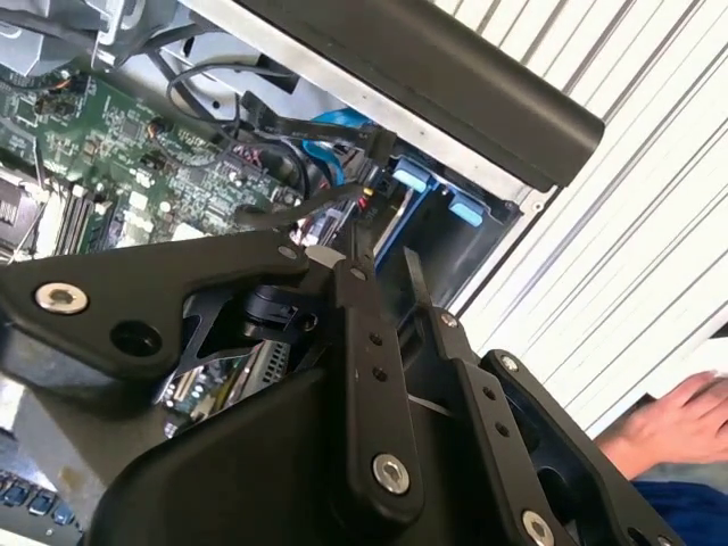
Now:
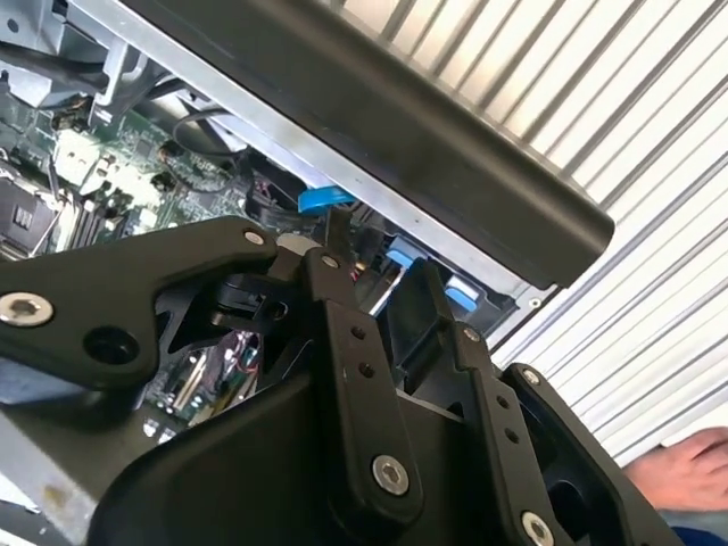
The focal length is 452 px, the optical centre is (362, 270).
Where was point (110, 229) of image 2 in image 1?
[101, 213]
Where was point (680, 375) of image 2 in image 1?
[667, 313]
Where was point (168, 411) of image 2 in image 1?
[169, 404]
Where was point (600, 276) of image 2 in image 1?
[584, 221]
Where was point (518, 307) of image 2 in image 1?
[522, 213]
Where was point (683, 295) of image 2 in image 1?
[662, 231]
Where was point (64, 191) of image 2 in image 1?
[49, 181]
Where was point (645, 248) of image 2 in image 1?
[624, 189]
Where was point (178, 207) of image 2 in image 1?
[168, 186]
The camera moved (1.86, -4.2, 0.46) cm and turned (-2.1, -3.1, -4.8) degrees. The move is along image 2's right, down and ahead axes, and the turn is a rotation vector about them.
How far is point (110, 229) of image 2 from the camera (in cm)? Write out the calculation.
Same point in image 1: (101, 213)
Lens distortion: small
Corrected for the turn = (101, 213) rotated by (2.1, 3.1, 4.8) degrees = (137, 178)
Shift in y = 178 - 229 = -51 px
Pixels from centre = 178 - 270 = -92 px
Depth = (focal length * move down - pixels from centre * move ahead) / shift = (452 * (-4.2) - (-92) * 0.46) / (-51) = (-1898.4 - (-42.32)) / (-51) = -1856.08 / (-51) = 36.4 cm
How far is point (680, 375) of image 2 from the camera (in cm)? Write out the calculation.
Same point in image 1: (667, 313)
Lens distortion: small
Corrected for the turn = (667, 313) rotated by (2.1, 3.1, 4.8) degrees = (698, 325)
Shift in y = 325 - 375 = -50 px
Pixels from centre = 325 - 270 = 55 px
Depth = (focal length * move down - pixels from centre * move ahead) / shift = (452 * (-4.2) - 55 * 0.46) / (-50) = (-1898.4 - 25.3) / (-50) = -1923.7 / (-50) = 38.5 cm
